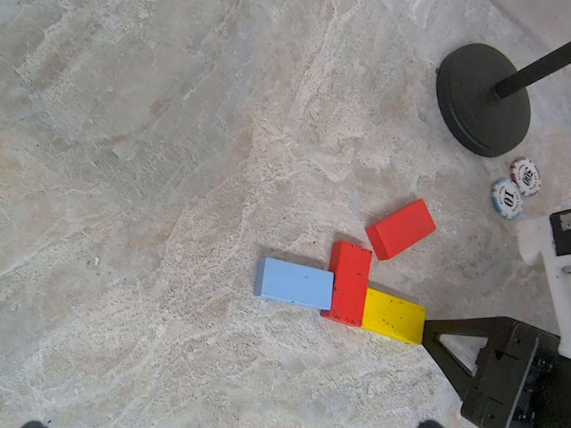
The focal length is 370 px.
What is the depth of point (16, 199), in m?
0.249
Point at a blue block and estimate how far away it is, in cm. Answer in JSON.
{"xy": [295, 284], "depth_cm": 28.5}
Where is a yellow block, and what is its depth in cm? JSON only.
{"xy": [392, 317], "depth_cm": 30.4}
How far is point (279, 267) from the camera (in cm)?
28.3
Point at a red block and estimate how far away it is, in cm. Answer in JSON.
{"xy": [392, 235], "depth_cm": 31.3}
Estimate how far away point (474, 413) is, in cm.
23.2
